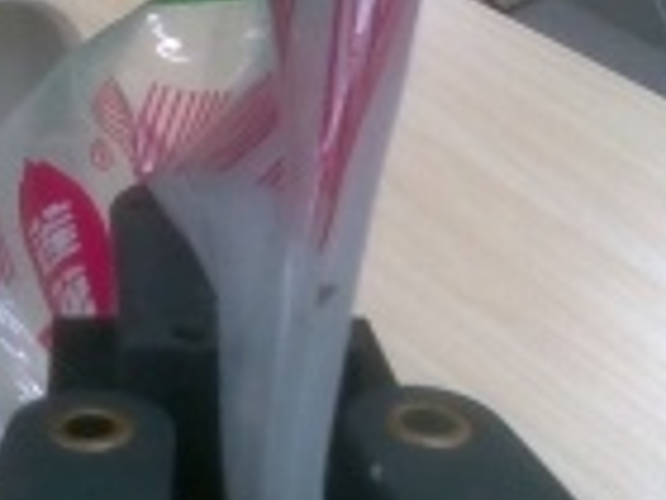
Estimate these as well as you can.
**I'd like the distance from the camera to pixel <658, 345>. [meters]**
0.392 m

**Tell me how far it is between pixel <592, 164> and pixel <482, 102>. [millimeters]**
53 mm

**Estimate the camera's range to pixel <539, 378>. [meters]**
0.367 m

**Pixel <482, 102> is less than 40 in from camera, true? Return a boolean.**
true

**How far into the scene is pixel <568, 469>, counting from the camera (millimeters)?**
342 mm

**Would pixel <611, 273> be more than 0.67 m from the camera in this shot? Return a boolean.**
false

